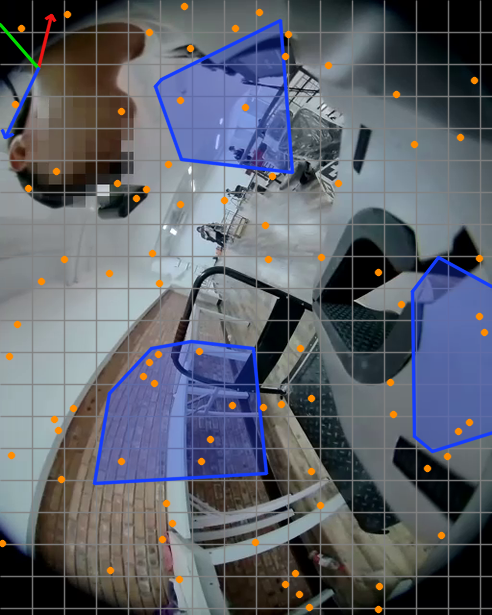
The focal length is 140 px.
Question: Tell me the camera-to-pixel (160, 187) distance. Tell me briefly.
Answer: 2.56 meters from the camera.

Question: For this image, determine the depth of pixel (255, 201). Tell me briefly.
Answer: Pixel (255, 201) sits about 4.31 meters away.

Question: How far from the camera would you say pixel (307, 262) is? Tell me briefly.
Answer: Maybe 1.22 meters.

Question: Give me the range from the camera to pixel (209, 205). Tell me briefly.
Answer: Approximately 4.12 meters.

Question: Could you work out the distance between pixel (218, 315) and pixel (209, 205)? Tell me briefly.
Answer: About 4.19 meters, straight-line.

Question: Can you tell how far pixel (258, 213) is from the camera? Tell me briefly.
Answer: Around 3.36 meters.

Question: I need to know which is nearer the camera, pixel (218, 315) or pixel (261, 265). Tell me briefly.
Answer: Pixel (218, 315) is nearer.

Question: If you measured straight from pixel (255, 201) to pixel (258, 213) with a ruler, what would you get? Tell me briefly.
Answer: Close to 1.51 meters.

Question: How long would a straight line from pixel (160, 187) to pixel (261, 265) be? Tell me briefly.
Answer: Roughly 3.09 meters.

